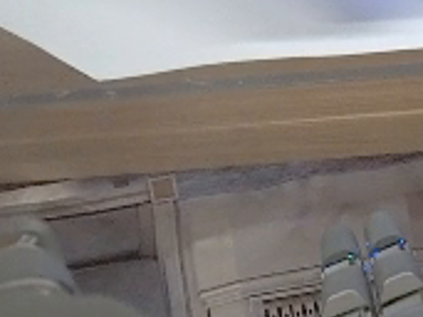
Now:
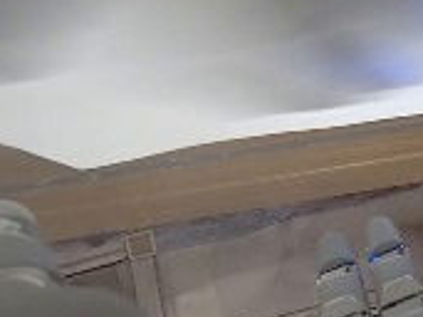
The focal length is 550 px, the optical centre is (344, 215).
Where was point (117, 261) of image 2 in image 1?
[140, 202]
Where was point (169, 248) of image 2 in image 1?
[190, 195]
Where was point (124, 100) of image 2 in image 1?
out of view
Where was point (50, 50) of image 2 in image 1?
out of view
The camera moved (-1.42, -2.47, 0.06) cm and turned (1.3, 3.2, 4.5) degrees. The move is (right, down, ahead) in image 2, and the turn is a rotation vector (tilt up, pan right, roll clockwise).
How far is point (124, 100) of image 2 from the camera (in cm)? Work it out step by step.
Same point in image 1: out of view, so can't triangulate
Depth by eye: about 19.1 cm
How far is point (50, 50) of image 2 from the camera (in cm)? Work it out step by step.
Same point in image 1: out of view, so can't triangulate
Depth by eye: about 14.5 cm
